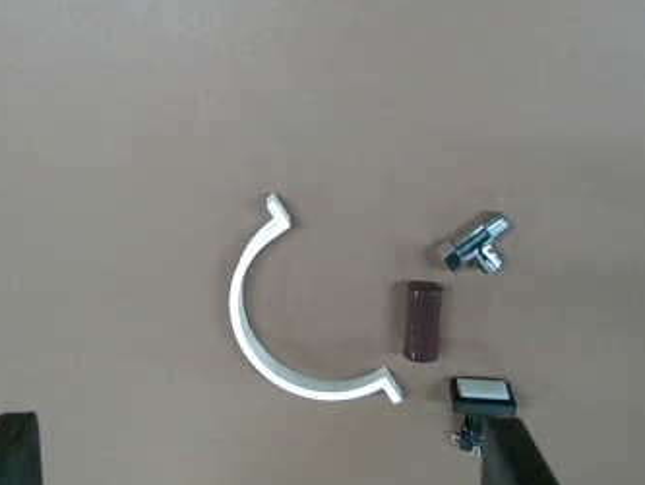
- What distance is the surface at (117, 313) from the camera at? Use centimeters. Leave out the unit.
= 65
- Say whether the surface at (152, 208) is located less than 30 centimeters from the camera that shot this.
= no
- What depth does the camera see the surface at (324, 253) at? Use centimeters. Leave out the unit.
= 63
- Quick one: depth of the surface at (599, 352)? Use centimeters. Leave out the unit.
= 64
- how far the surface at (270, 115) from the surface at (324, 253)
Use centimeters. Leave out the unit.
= 12
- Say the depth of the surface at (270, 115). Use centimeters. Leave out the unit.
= 60
